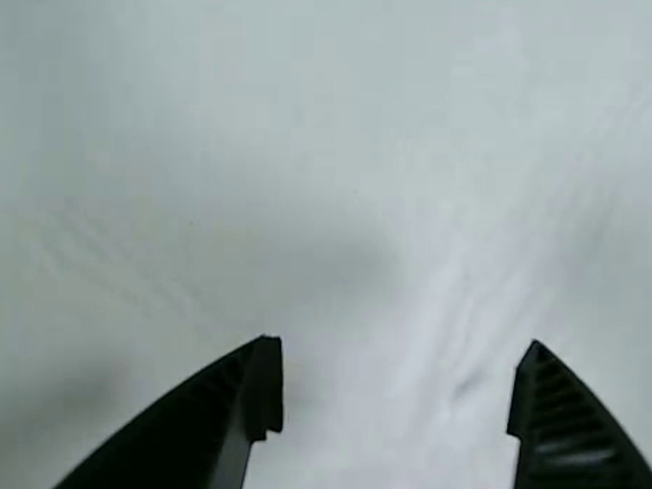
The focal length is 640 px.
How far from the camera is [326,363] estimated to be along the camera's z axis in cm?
16.5

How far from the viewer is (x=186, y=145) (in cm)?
18.1

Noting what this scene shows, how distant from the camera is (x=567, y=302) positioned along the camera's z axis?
0.577 ft

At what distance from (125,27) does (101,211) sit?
2.27 inches

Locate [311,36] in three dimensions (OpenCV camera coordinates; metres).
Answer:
(-0.004, -0.062, 0.195)

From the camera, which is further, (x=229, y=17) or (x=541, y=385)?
(x=229, y=17)

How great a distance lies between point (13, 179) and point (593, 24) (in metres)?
0.178

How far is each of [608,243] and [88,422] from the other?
0.482 ft

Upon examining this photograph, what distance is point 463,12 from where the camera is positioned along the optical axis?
0.662 feet

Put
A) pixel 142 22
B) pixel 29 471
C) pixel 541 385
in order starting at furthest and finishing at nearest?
pixel 142 22 > pixel 29 471 > pixel 541 385

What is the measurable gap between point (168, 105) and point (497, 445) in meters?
0.129

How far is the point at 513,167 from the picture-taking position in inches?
7.36

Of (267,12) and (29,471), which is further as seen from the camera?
(267,12)

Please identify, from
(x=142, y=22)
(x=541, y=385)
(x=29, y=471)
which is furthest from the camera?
(x=142, y=22)

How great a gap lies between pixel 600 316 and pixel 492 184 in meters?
0.046

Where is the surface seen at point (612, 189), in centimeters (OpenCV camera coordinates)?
(8.3, -1.6, 18.7)

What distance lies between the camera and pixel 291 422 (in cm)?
16.0

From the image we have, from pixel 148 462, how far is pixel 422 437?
0.086m

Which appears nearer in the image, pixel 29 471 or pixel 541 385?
pixel 541 385

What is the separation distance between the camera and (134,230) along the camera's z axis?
172 millimetres

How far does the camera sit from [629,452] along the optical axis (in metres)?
0.096

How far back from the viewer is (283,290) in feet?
0.558

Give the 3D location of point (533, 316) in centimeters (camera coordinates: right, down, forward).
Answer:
(5.6, 1.9, 17.4)
